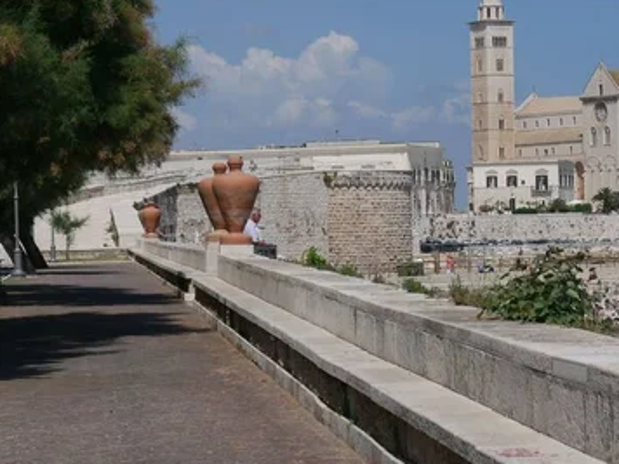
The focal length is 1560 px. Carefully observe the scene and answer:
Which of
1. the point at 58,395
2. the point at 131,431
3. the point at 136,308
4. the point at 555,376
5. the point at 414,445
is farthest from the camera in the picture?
the point at 136,308

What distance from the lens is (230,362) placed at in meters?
18.1

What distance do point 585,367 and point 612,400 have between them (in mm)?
338

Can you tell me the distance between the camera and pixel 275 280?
707 inches

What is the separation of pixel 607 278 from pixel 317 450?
229 feet

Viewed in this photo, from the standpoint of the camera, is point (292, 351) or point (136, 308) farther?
point (136, 308)

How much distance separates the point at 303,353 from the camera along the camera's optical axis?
502 inches

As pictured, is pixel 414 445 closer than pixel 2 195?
Yes

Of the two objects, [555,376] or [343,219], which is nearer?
[555,376]

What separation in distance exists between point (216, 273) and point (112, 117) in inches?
161

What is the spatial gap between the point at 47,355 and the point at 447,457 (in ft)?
40.9

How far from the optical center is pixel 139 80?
24989 millimetres

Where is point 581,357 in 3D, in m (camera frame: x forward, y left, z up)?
(6.76, -1.18, -0.54)

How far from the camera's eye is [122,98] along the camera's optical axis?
24242 mm

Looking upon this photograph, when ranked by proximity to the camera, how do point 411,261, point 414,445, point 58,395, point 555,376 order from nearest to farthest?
point 555,376
point 414,445
point 58,395
point 411,261

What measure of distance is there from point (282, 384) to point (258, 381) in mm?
986

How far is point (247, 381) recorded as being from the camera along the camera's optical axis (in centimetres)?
1586

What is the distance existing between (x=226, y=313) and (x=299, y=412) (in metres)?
8.74

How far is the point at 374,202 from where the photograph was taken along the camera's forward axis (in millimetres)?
73781

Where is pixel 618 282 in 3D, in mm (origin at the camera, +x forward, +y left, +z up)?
(78938, -15615, -2552)

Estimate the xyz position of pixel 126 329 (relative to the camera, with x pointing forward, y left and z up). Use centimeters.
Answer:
(2394, 280, -149)

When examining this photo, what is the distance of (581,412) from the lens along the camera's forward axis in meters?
6.62

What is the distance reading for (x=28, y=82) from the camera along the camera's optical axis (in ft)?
56.8
